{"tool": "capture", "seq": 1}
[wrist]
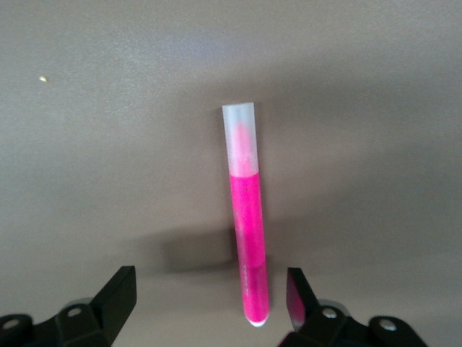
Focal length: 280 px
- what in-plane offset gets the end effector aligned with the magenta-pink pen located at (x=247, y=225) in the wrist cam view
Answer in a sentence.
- The end effector points straight at the magenta-pink pen located at (x=247, y=225) after shifting 1.8 centimeters right and 3.4 centimeters up.
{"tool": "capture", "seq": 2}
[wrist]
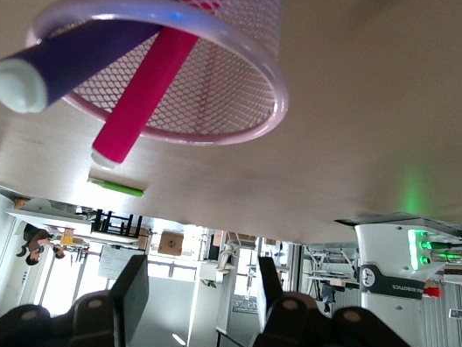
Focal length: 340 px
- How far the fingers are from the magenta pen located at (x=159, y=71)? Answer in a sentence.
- The magenta pen located at (x=159, y=71) lies roughly 9.8 centimeters from the fingertips.
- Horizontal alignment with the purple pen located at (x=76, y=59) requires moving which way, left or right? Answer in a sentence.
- With the gripper as reference, the purple pen located at (x=76, y=59) sits to the left.
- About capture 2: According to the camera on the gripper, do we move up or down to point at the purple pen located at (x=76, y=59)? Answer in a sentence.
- To line up on the purple pen located at (x=76, y=59), the camera view shows the gripper should go up.
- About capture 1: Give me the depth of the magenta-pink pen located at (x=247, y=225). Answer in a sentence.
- The camera's distance to the magenta-pink pen located at (x=247, y=225) comes out to 14.9 centimeters.
